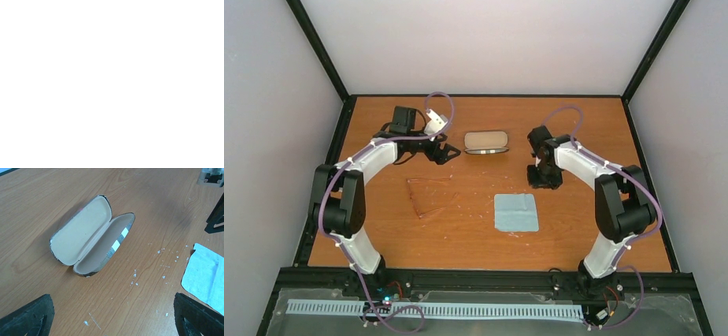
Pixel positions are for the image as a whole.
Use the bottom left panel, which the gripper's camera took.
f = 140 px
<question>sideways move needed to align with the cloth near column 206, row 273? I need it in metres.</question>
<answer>0.203 m to the right</answer>
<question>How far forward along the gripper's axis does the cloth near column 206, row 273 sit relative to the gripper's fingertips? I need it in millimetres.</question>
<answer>177 mm</answer>
